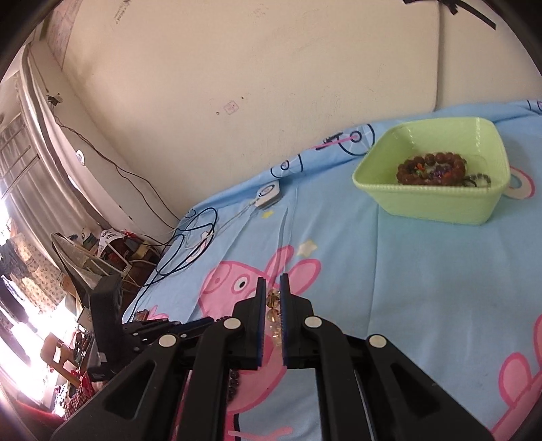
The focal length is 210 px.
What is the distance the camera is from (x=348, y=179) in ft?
1.03

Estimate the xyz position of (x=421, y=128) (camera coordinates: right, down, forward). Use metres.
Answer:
(0.218, -0.151, 0.219)

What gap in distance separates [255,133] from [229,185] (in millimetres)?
193

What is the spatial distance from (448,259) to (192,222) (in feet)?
2.26

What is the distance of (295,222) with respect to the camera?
31.7 centimetres

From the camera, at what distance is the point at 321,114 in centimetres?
34.1

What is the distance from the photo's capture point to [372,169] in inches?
8.96

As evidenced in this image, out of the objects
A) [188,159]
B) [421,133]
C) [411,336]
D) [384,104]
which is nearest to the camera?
[411,336]

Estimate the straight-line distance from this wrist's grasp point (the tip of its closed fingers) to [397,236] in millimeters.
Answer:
142

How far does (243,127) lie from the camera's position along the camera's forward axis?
0.42 m

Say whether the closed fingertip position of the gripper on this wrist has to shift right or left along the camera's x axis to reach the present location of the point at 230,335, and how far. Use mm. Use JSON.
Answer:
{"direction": "left", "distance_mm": 17}

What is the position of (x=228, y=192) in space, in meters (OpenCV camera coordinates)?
(-0.123, -0.110, 0.559)

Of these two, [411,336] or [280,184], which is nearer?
[411,336]

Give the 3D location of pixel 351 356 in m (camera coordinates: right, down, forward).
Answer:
(0.029, 0.046, 0.064)

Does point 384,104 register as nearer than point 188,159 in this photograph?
Yes

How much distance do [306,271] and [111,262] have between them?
88.6 cm

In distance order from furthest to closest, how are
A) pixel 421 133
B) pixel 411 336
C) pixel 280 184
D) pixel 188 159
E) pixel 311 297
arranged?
1. pixel 188 159
2. pixel 280 184
3. pixel 421 133
4. pixel 311 297
5. pixel 411 336

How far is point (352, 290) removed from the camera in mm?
178

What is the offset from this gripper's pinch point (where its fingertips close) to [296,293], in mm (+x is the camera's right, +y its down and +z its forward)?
(24, 30, 88)

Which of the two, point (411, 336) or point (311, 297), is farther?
point (311, 297)

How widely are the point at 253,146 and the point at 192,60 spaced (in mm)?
262

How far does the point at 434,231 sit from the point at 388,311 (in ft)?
0.30

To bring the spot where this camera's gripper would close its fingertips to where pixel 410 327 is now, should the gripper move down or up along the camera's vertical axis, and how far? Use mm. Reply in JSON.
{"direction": "down", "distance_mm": 35}

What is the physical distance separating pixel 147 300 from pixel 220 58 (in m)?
0.60

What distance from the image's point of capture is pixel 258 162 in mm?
479

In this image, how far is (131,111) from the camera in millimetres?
476

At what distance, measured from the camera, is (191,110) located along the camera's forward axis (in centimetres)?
42.4
